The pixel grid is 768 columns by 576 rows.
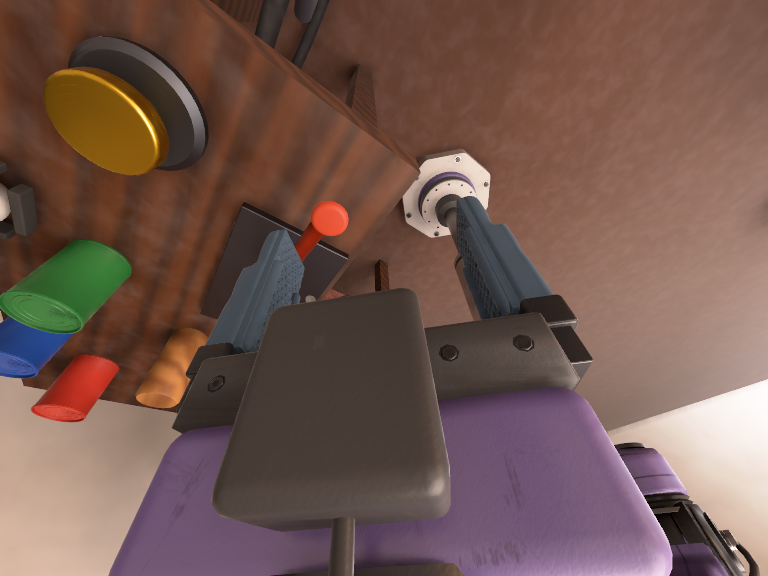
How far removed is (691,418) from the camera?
9.543ft

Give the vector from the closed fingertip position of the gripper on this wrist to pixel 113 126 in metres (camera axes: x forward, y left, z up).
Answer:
(0.061, 0.203, 0.096)

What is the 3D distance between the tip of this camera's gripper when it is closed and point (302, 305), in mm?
103

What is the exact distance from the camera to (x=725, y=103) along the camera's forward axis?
101.1cm

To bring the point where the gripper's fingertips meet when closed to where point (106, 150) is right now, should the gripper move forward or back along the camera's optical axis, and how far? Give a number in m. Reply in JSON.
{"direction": "forward", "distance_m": 0.073}

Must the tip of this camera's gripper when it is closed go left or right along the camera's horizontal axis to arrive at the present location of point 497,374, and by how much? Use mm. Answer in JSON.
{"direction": "right", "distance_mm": 31}

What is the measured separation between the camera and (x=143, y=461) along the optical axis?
1144mm

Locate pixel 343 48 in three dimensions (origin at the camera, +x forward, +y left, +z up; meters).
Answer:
(0.859, 0.124, 0.733)

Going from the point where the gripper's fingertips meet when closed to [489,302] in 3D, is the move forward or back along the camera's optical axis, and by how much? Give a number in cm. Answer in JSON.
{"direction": "back", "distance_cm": 4.6}

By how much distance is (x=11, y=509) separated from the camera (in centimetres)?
90.5

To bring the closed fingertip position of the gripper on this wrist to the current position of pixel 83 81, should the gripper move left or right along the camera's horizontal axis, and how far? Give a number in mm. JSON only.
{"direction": "left", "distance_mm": 206}

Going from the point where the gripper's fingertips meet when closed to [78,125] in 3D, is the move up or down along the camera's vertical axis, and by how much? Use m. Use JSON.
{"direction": "up", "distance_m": 0.096}

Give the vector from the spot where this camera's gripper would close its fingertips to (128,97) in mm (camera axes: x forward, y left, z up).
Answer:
(51, 182, 111)

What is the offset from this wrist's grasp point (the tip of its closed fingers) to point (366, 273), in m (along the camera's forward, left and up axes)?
(1.336, 0.088, 0.048)

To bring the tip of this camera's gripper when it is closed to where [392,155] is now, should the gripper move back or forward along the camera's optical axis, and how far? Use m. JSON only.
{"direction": "forward", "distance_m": 0.143}

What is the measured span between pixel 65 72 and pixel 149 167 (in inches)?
2.67

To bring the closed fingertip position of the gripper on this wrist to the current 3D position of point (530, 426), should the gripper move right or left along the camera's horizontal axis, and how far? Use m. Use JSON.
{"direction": "right", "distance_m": 0.033}

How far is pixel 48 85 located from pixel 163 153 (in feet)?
0.23

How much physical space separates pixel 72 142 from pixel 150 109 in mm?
69

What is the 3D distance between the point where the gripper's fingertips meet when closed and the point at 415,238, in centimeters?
122.5
